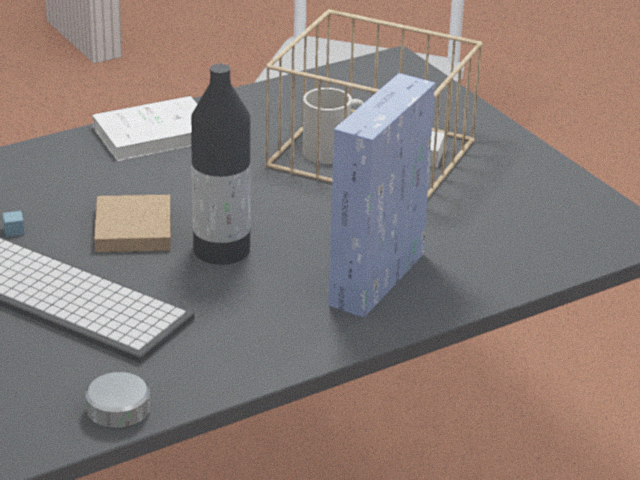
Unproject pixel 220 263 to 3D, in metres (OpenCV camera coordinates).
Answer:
(-0.152, 0.036, 2.512)

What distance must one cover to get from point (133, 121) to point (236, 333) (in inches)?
24.24

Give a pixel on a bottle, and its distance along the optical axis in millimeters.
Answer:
(220, 172), 2427 millimeters

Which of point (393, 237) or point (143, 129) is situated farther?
point (143, 129)

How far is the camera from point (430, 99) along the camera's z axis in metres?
2.40

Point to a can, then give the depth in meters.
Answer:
[117, 400], 2.169 meters

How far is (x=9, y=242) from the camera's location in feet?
8.29

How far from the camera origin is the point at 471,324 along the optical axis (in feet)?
7.88

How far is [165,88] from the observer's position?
4.74 metres

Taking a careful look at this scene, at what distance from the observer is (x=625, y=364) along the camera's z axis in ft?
12.01

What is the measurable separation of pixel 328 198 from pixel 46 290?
1.694ft

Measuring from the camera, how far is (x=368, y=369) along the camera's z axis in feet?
7.64

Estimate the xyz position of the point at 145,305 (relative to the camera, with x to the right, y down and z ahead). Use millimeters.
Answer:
(-253, 95, 2388)

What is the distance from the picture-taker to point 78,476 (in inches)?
83.85

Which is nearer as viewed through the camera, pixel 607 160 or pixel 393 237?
pixel 393 237

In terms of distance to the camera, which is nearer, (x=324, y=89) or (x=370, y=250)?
(x=370, y=250)

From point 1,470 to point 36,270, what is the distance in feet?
1.44

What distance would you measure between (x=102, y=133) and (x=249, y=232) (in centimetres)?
44.0

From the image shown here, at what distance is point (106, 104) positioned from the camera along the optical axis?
4.64 meters
